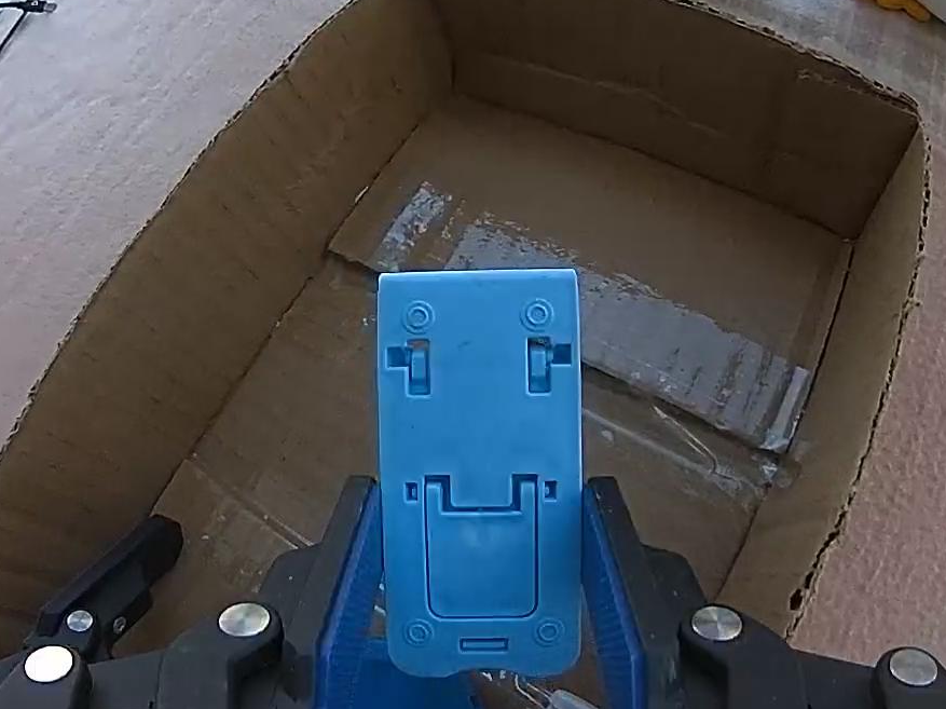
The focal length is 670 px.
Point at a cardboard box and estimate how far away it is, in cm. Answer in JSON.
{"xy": [730, 190], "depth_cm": 20.3}
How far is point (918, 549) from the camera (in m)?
0.152
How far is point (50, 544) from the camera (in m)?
0.157
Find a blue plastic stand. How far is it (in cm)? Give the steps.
Location: (478, 350)
Edge pixels: (380, 475), (582, 472)
Size in pixels = sqrt((582 - 380)**2 + (475 - 472)**2) = 202 px
Real size ~ 3.6 cm
Distance = focal length * real size / size in pixels = 670 * 3.6 / 202 = 11.9 cm
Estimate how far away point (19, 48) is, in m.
0.346
